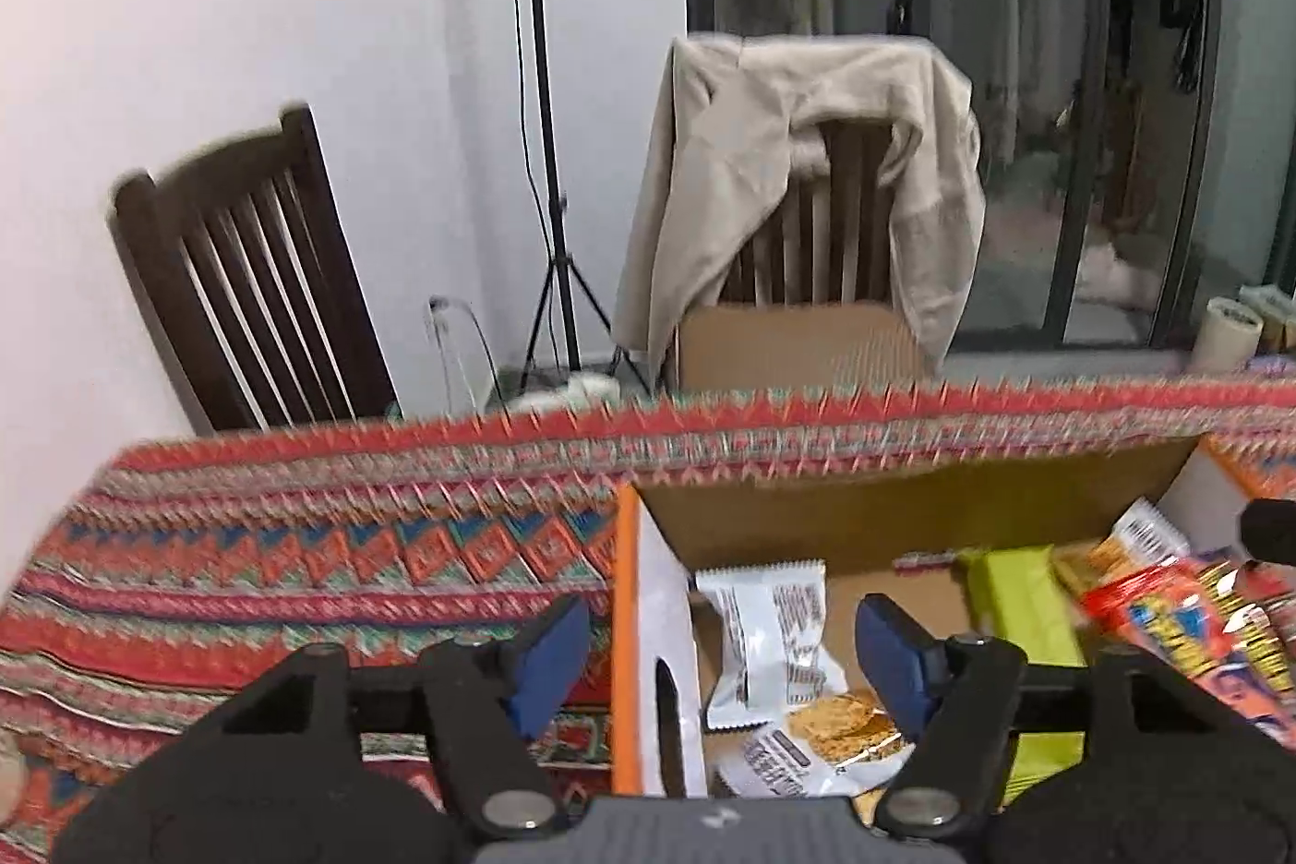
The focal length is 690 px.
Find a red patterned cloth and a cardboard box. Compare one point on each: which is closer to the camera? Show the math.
Red patterned cloth: pixel (203, 558), depth ~ 35.9 cm
Cardboard box: pixel (731, 346), depth ~ 104.1 cm
Comparison: 35.9 < 104.1
Closer to the camera: red patterned cloth
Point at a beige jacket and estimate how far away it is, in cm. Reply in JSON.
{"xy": [741, 109], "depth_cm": 98.3}
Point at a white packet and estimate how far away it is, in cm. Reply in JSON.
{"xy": [773, 608], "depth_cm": 32.1}
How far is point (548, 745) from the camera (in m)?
0.28
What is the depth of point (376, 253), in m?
1.11
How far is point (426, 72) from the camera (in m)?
1.29
